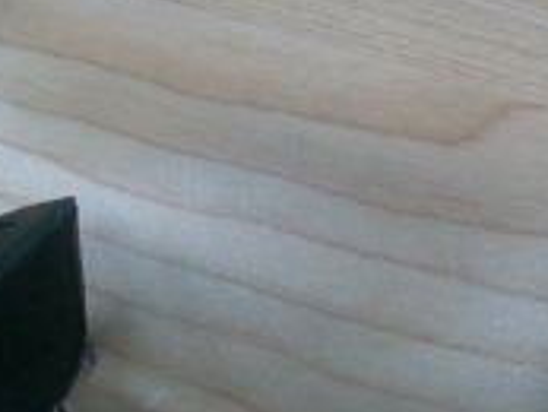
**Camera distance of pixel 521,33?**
12.5 cm

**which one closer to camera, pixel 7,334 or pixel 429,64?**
pixel 7,334

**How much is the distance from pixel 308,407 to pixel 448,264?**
3.0 cm

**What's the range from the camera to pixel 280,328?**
10.1 cm

